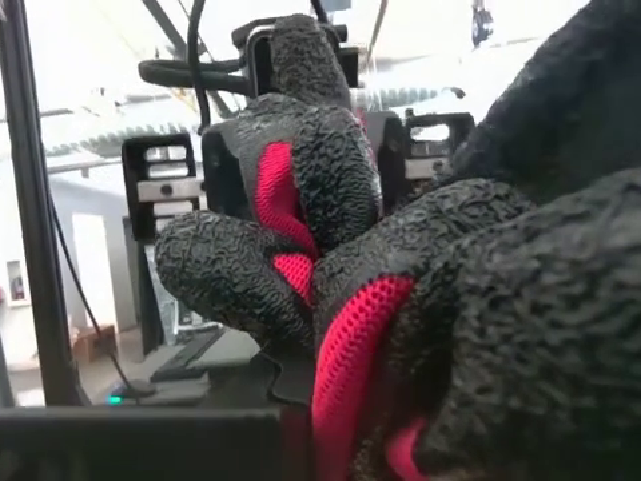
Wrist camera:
Depth reading at the point at <151, 378>?
(A) 0.2 m
(B) 0.3 m
(C) 1.2 m
(D) 0.6 m
Answer: (C)
What distance is the point at <253, 161> from the camera at? Round it.
Answer: 0.1 m
How far away does the point at <457, 40> sit from the point where this was shot?
(A) 8.5 m
(B) 4.4 m
(C) 16.2 m
(D) 31.1 m
Answer: (B)
the depth at the point at <138, 107>?
(A) 2.4 m
(B) 4.5 m
(C) 8.6 m
(D) 1.2 m
Answer: (B)
What depth would a depth sensor at the camera report for the point at <147, 237>? Round it.
Answer: 0.2 m
Which is further off, the point at <56, 74> or the point at <309, 360>?
(A) the point at <309, 360>
(B) the point at <56, 74>
Answer: (B)
Any idea how far the point at <56, 74> is from the point at <138, 107>?
(A) 1.8 m
(B) 1.2 m
(C) 0.8 m
(D) 2.7 m
Answer: (C)
